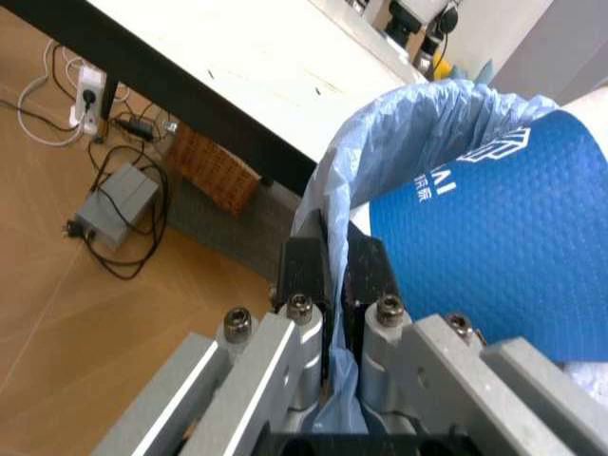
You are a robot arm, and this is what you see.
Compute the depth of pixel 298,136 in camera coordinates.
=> approximately 11.7 inches
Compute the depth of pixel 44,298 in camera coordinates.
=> approximately 30.5 inches
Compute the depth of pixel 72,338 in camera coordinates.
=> approximately 30.1 inches
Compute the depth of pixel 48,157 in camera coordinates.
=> approximately 38.3 inches
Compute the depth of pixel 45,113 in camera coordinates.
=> approximately 41.1 inches
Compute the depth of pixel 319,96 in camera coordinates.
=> approximately 14.9 inches
